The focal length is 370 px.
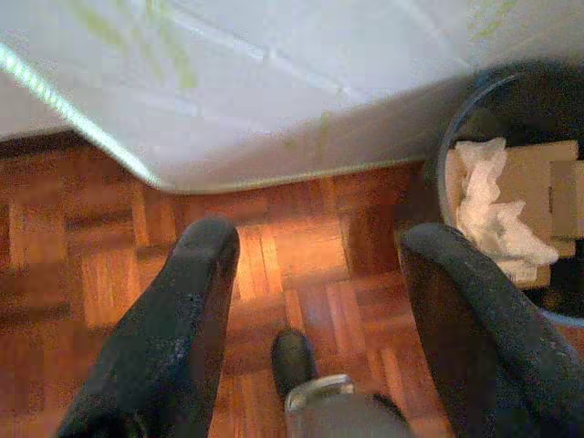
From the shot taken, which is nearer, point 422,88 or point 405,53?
point 405,53

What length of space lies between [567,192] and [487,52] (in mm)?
242

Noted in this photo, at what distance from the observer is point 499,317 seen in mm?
63

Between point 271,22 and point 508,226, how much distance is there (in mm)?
430

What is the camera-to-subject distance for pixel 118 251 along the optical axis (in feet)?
2.209

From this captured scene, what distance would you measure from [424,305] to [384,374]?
2.000 ft

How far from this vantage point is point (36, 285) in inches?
25.95

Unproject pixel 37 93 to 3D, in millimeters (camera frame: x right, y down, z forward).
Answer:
(-216, -110, 315)

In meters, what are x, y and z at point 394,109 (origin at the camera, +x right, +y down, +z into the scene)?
(0.132, -0.142, 0.462)

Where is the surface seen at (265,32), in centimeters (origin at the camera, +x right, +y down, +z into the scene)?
(-1.9, -15.0, 29.1)

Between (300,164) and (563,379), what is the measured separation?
1.882ft

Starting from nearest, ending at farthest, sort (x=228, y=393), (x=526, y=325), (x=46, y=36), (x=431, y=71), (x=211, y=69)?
(x=526, y=325)
(x=46, y=36)
(x=211, y=69)
(x=431, y=71)
(x=228, y=393)

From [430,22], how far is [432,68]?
79mm

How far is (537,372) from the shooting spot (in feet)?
0.182

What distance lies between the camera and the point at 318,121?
46.0cm

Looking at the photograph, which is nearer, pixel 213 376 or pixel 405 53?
pixel 213 376

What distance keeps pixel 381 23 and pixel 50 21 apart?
9.70 inches

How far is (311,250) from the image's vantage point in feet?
2.206

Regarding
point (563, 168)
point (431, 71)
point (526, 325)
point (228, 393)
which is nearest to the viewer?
point (526, 325)

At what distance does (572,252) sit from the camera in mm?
490

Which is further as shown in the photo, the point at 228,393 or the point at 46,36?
the point at 228,393

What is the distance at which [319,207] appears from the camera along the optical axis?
68.3 centimetres

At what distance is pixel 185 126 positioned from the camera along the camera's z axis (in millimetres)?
418
